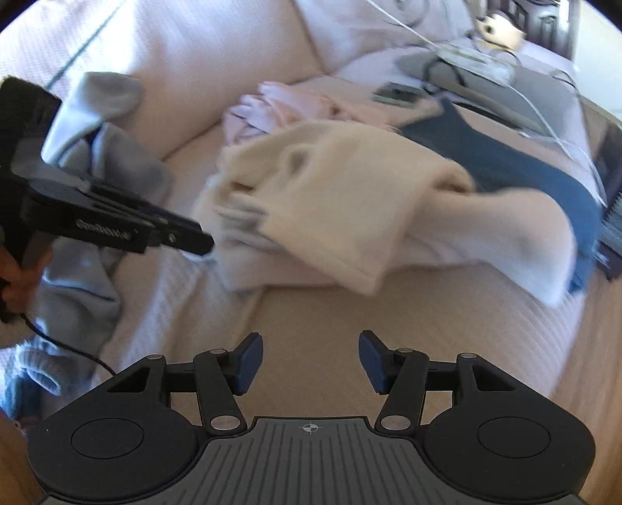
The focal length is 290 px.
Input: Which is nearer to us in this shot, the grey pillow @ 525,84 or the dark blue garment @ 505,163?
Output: The dark blue garment is in front.
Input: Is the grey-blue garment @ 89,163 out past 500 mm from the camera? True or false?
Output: False.
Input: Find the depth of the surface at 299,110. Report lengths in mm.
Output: I'd say 368 mm.
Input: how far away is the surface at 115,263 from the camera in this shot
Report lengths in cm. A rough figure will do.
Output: The depth is 33 cm.
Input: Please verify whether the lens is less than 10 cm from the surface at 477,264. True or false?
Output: False.
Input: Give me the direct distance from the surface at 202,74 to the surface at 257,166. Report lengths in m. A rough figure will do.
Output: roughly 0.30 m
